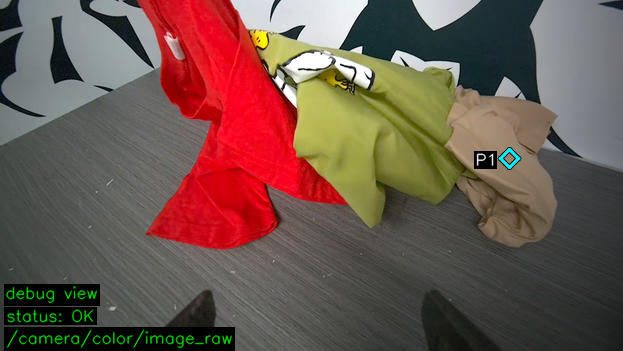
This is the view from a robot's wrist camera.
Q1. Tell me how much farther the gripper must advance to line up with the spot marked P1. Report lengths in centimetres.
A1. 16.4 cm

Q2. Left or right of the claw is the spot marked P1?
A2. Right

